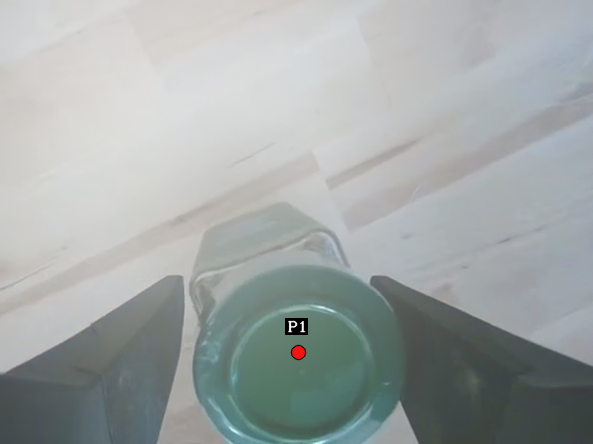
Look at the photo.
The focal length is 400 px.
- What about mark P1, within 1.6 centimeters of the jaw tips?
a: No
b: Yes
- a
